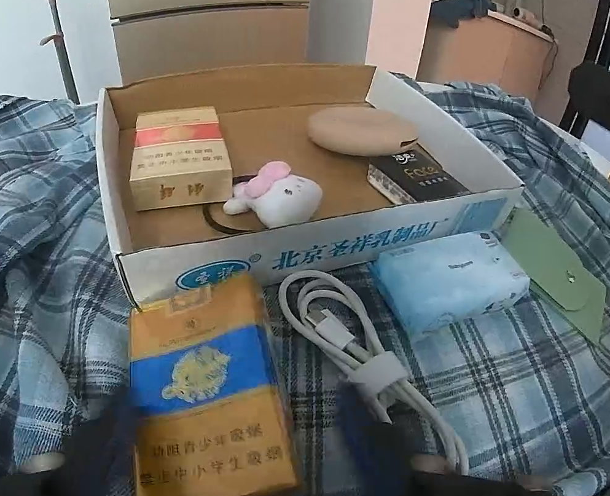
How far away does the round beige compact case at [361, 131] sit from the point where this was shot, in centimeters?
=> Roughly 24.1 cm
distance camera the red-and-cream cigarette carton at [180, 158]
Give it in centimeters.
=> Roughly 19.9 cm
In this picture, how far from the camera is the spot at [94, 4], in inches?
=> Roughly 39.8 in
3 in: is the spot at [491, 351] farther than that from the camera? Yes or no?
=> Yes
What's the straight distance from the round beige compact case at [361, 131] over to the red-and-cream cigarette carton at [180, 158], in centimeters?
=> Roughly 11.8 cm
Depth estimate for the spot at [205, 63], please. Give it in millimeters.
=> Roughly 914 mm
